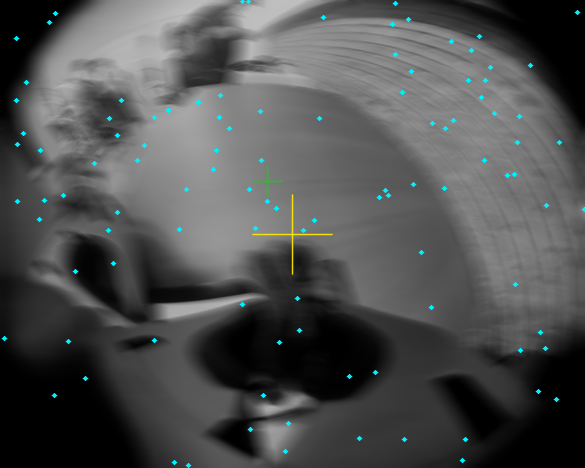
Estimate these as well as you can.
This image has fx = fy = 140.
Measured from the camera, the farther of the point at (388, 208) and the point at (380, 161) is the point at (380, 161).
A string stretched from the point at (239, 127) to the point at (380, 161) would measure 339 mm.
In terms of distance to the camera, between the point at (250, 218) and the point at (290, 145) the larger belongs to the point at (290, 145).
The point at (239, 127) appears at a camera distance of 243 mm.
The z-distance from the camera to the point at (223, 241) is 139 mm.
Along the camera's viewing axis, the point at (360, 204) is 202 mm out.
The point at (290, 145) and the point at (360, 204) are 166 mm apart.
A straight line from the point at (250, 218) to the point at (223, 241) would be 40 mm long.
